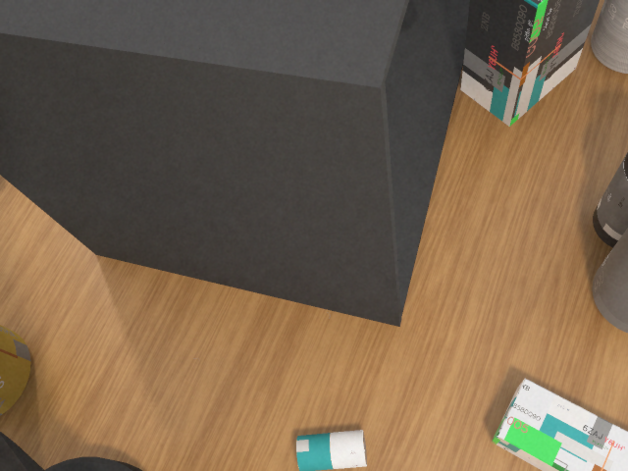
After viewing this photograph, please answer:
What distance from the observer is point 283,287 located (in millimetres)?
511

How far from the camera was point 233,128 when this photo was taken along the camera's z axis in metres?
0.292

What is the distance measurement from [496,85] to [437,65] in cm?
8.0

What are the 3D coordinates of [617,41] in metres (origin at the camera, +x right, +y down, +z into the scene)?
(0.266, -0.170, 0.553)

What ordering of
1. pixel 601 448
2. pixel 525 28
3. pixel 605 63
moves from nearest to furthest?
pixel 601 448, pixel 525 28, pixel 605 63

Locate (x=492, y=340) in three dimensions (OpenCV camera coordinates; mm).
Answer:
(141, 84, 502)

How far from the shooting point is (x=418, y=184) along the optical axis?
0.561m

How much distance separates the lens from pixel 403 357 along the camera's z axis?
507mm

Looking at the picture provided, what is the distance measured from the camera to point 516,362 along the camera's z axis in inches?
19.39

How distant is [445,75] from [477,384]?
0.293 metres

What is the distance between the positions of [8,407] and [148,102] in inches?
14.22

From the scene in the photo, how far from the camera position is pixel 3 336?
520 millimetres

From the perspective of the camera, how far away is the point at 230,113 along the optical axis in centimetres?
28.1

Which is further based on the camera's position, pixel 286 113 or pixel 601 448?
pixel 601 448

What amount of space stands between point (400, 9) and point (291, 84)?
0.052 m

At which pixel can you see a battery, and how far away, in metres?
(331, 450), 0.461 metres

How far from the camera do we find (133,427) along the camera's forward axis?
0.515m

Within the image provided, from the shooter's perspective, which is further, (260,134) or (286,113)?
(260,134)
